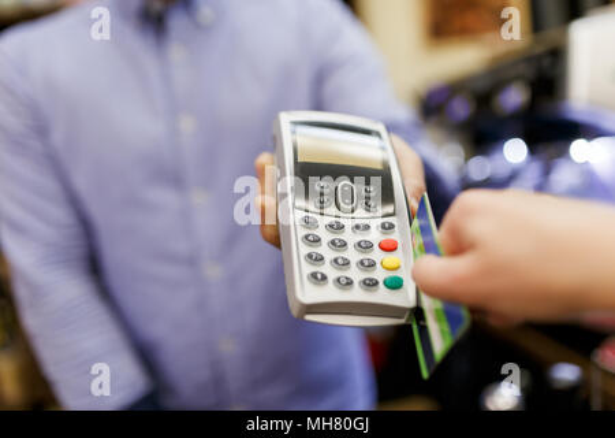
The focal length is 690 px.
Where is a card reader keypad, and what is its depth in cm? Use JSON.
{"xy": [353, 255], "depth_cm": 38.3}
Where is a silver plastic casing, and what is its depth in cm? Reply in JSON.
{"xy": [295, 232], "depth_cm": 37.4}
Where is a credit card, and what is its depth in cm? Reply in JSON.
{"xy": [431, 310], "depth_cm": 34.3}
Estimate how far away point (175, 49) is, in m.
0.52
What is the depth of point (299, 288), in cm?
36.6
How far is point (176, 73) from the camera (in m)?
0.53
